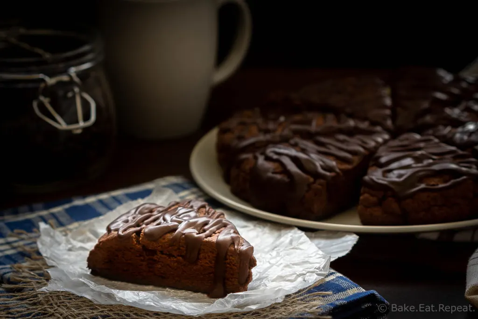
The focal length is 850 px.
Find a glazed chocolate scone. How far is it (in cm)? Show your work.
Location: (175, 249)
Edges: (97, 243), (254, 258)
Size in pixels = √((254 - 97)² + (258 - 243)²) = 158 px
True size ≈ 9.9 cm
Distance = focal length · true size / size in pixels = 850 · 9.9 / 158 = 53.3 cm
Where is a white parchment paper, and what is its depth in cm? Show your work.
Location: (264, 287)
Edges: (50, 263), (353, 244)
Size in pixels = √((353 - 50)² + (263 - 244)²) = 304 px
True size ≈ 19.3 cm
Distance = focal length · true size / size in pixels = 850 · 19.3 / 304 = 54.0 cm
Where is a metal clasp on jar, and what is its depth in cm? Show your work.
Location: (70, 95)
Edges: (40, 74), (90, 125)
Size in pixels = √((90 - 40)² + (125 - 74)²) = 71 px
True size ≈ 5.3 cm
Distance = focal length · true size / size in pixels = 850 · 5.3 / 71 = 63.5 cm
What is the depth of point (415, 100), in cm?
73.1
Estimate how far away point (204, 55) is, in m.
0.745
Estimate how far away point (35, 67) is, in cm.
62.4
